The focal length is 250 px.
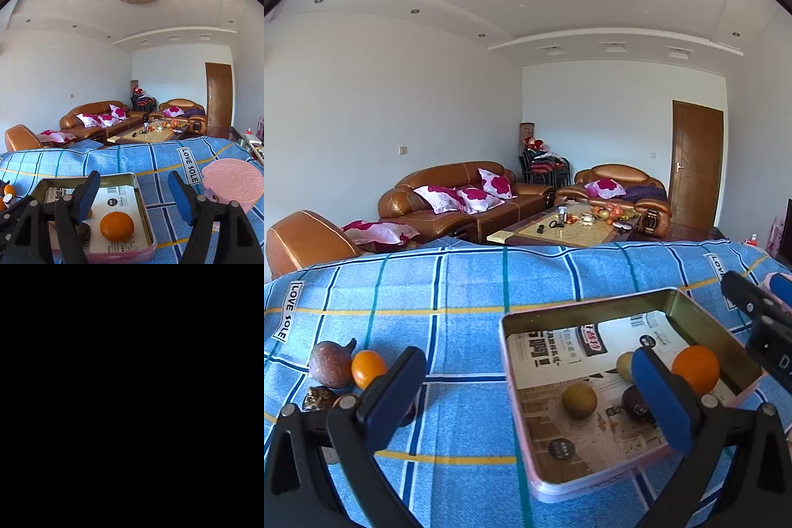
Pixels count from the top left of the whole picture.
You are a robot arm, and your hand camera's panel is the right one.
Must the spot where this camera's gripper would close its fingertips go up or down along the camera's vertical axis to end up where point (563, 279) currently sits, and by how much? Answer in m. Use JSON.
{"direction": "up", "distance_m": 0.025}

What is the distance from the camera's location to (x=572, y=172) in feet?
13.308

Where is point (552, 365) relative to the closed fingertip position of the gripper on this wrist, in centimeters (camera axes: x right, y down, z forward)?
(2.3, 4.8, 8.0)

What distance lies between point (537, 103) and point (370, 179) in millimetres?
3211

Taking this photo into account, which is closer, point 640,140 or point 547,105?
point 640,140

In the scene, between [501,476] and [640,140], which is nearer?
[501,476]

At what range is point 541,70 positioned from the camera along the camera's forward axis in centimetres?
346.7

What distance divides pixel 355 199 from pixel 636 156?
3.873m

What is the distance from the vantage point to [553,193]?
11.243ft

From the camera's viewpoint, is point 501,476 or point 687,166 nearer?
point 501,476

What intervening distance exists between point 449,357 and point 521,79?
4891mm

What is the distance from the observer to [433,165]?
102.50 inches

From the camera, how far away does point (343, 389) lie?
0.162 m

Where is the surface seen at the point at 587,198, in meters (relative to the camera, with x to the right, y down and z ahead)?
(0.765, -0.858, 3.097)

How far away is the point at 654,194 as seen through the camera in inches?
115.18

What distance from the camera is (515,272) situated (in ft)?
0.912

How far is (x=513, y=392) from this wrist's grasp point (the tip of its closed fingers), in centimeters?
3.8

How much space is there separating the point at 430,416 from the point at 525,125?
4594mm

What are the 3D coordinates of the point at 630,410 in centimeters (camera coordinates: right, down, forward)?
(7.5, 10.5, 14.7)

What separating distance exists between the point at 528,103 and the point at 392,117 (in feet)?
8.935

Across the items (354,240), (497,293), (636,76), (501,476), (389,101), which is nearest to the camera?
(501,476)

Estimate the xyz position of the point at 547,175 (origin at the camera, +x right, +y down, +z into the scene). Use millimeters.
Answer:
(287, -1357, 3625)

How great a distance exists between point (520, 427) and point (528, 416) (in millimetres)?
56

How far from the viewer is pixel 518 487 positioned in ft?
0.363

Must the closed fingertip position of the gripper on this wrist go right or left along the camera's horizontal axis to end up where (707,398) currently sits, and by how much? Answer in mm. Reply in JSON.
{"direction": "right", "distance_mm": 64}

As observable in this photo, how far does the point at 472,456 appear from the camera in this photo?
130 millimetres

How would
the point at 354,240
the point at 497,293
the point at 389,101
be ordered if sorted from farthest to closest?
the point at 389,101 > the point at 354,240 > the point at 497,293
